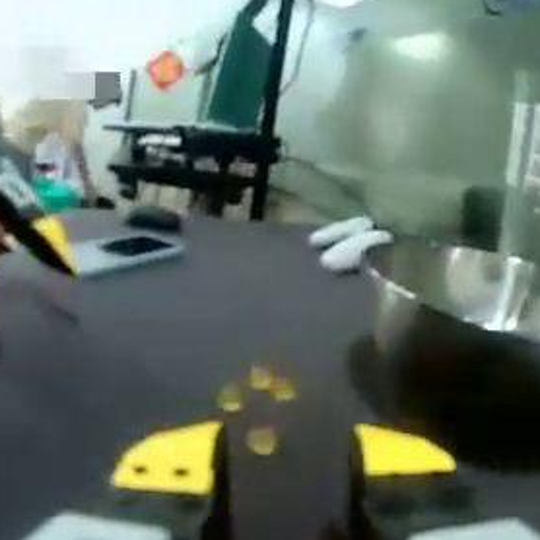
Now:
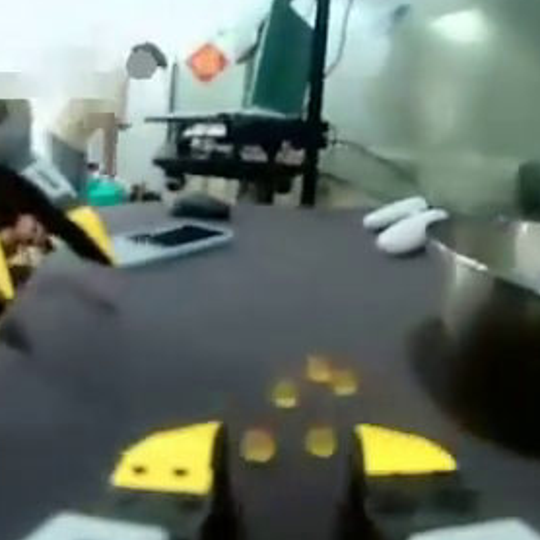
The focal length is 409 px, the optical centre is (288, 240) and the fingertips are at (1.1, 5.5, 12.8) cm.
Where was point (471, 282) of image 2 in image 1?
[400, 307]
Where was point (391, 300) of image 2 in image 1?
[332, 315]
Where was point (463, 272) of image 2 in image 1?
[393, 298]
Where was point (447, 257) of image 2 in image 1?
[379, 283]
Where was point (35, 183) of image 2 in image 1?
[5, 193]
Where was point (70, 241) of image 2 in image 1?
[36, 251]
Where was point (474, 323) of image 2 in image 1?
[404, 343]
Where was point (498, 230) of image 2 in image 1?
[431, 255]
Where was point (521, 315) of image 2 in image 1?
[446, 339]
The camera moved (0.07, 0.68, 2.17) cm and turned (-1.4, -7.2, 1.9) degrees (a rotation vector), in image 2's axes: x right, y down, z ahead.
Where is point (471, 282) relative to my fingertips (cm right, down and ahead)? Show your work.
In image 1: (400, 307)
Lens distortion: too large to triangulate
Estimated depth ≈ 17.2 cm
Right of the camera ≈ 8.3 cm
Down from the camera ≈ 1.9 cm
Offset = (right, down, depth) - fingertips = (8.3, 1.9, 17.2) - (1.1, 5.5, 12.8) = (7.2, -3.6, 4.4) cm
Between the fingers? no
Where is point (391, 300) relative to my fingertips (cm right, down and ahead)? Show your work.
In image 1: (332, 315)
Lens distortion: small
Without the rotation = (332, 315) rotated by (1.4, 7.2, -1.9) degrees = (387, 304)
Disparity in x = 387 - 391 = -4 px, too small to triangulate
Estimated depth ≈ 35.8 cm
Right of the camera ≈ 9.3 cm
Down from the camera ≈ 5.4 cm
Offset = (right, down, depth) - fingertips = (9.3, 5.4, 35.8) - (1.1, 5.5, 12.8) = (8.2, -0.1, 23.0) cm
Between the fingers? no
